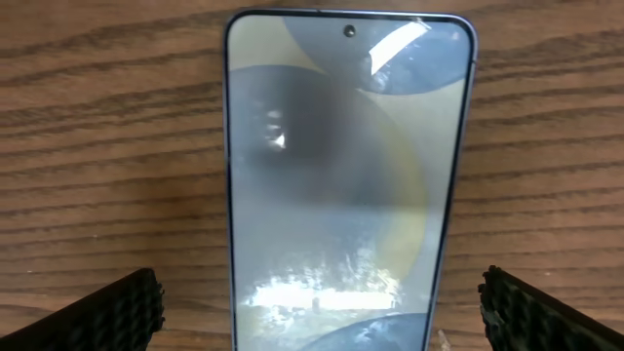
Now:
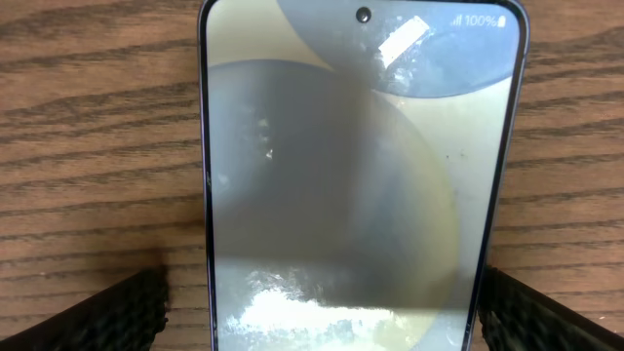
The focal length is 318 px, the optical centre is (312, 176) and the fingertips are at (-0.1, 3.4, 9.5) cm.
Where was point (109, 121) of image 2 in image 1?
[150, 113]
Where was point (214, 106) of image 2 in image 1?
[234, 101]
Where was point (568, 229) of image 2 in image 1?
[518, 201]
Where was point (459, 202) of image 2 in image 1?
[426, 177]
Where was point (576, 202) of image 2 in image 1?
[524, 178]
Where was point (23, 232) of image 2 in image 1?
[80, 202]
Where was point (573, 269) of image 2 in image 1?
[523, 234]
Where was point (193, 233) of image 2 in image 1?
[214, 203]
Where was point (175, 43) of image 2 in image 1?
[203, 52]
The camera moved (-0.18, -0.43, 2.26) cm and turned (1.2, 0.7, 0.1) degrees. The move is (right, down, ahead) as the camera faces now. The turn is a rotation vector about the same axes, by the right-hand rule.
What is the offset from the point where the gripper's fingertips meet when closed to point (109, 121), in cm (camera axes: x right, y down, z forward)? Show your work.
In image 1: (150, 113)
Lens distortion: small
Corrected for the turn = (150, 113) rotated by (-1.2, -0.7, -0.1) degrees = (146, 120)
Parallax in x = 146 - 109 = 37 px
Pixels from centre = 146 - 312 = -166 px
Depth = (focal length · move right - pixels from centre · move ahead) / parallax = (318 · (-0.18) - (-166) · 2.26) / 37 = (-57.24 - (-375.16)) / 37 = 317.92 / 37 = 8.6 cm
Right of the camera = (x - centre x) · depth / focal length = (109 - 312) · 8.6 / 318 = -5.5 cm
Down from the camera = (y - centre y) · depth / focal length = (121 - 176) · 8.6 / 318 = -1.5 cm
From the fingertips = (right, down, depth) - fingertips = (-5.5, -1.5, 8.6) - (-0.1, 3.4, 9.5) = (-5.4, -4.9, -0.9) cm
Is that point where the fingertips would close? no
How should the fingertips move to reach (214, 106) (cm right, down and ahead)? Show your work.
In image 1: (234, 101)
Lens distortion: small
Corrected for the turn = (234, 101) rotated by (-1.2, -0.7, -0.1) degrees = (230, 108)
Parallax in x = 230 - 214 = 16 px
Pixels from centre = 230 - 312 = -82 px
Depth = (focal length · move right - pixels from centre · move ahead) / parallax = (318 · (-0.18) - (-82) · 2.26) / 16 = (-57.24 - (-185.32)) / 16 = 128.08 / 16 = 8.0 cm
Right of the camera = (x - centre x) · depth / focal length = (214 - 312) · 8.0 / 318 = -2.5 cm
Down from the camera = (y - centre y) · depth / focal length = (106 - 176) · 8.0 / 318 = -1.8 cm
From the fingertips = (right, down, depth) - fingertips = (-2.5, -1.8, 8.0) - (-0.1, 3.4, 9.5) = (-2.4, -5.2, -1.5) cm
Is that point where the fingertips would close? no
